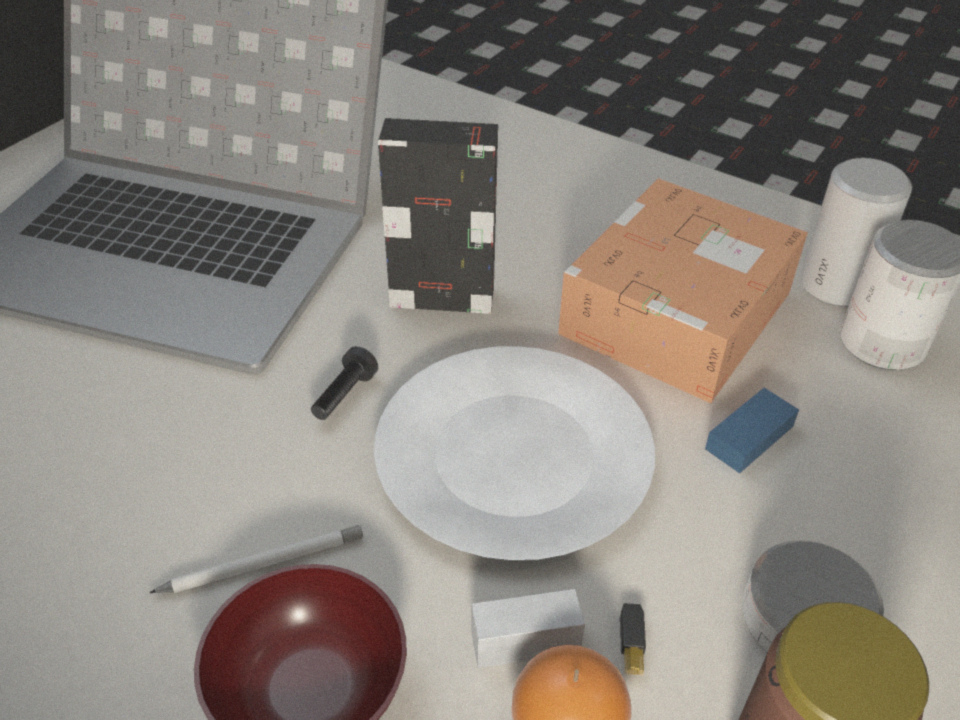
Prompt: Has the laptop at (x=199, y=173) got more than 58 centimetres of space between it and the camera?
Response: Yes

Prompt: Has the can at (x=851, y=226) got more than 40 centimetres of space between it and the camera?
Response: Yes

Prompt: Has the plug at (x=632, y=638) got more than 30 centimetres of space between it and the camera?
Response: Yes

Prompt: Has the spot at (x=365, y=224) got more than 200 centimetres of space between it and the camera?
Response: No

Prompt: Has the block at (x=525, y=626) got more than 27 centimetres of space between it and the camera?
Response: Yes

